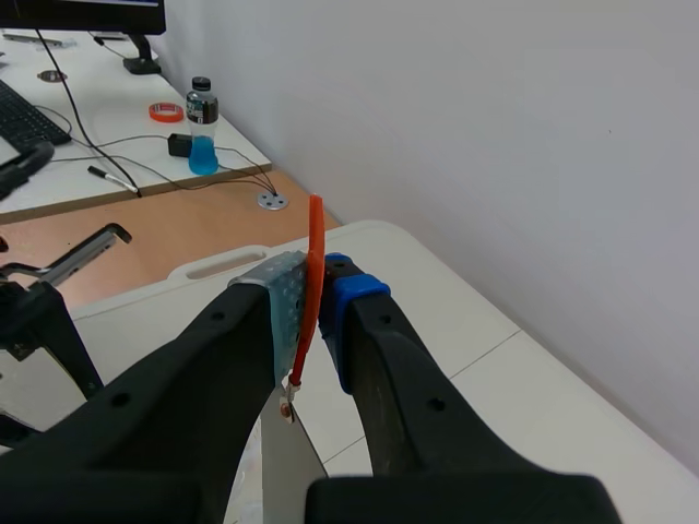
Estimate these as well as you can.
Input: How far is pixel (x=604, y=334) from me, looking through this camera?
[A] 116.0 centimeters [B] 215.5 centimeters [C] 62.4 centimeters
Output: [C] 62.4 centimeters
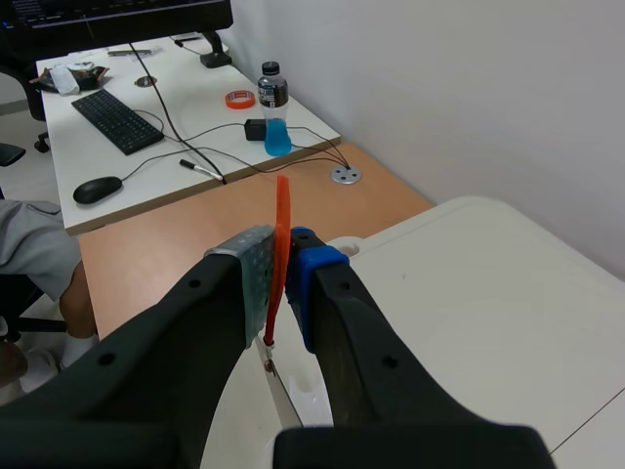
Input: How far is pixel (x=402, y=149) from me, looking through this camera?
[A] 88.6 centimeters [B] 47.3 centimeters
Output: [A] 88.6 centimeters
